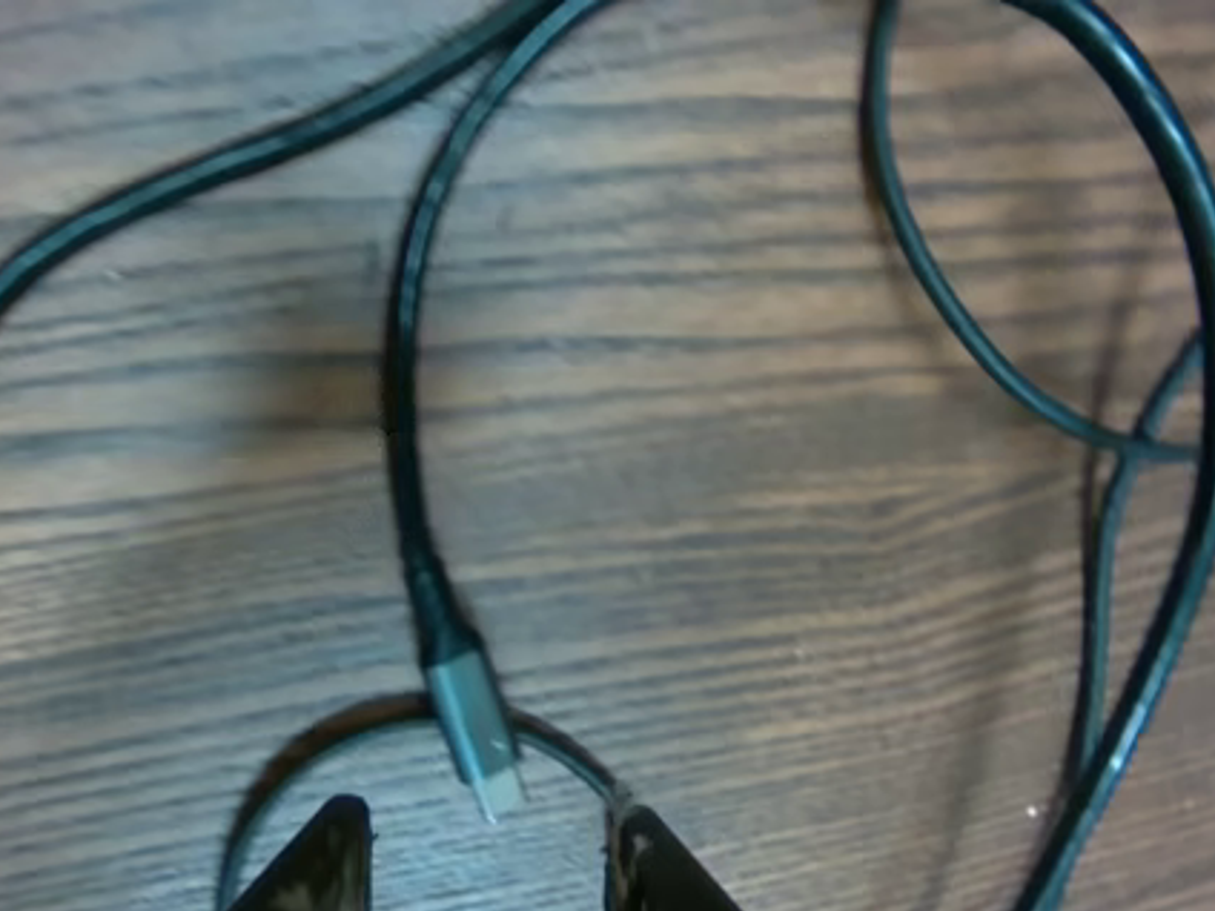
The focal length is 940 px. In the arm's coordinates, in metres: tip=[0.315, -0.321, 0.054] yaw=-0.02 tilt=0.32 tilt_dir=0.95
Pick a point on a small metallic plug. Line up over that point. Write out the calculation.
Small metallic plug: pixel (459, 677)
Spot straight below the gripper: (429, 668)
Offset right in the picture ≈ 0.005 m
Offset up in the picture ≈ -0.002 m
Picture right, in the arm's axes = (cos(yaw), sin(yaw)) = (cos(-0.02), sin(-0.02)) = (1.000, -0.020)
Picture up, in the arm's axes = (-sin(yaw), cos(yaw)) = (0.020, 1.000)
Move = offset right × picture right + offset up × picture up = 0.005 × (1.000, -0.020) + (-0.002) × (0.020, 1.000) = (0.005, -0.002) m
New position = tip + move = (0.315, -0.321) + (0.005, -0.002) = (0.320, -0.323) m
Distance to move = √(0.005² + (-0.002)²) = 0.005 m
Lined up before moving (within 0.02 m)? 0.005 < 0.02, so yes
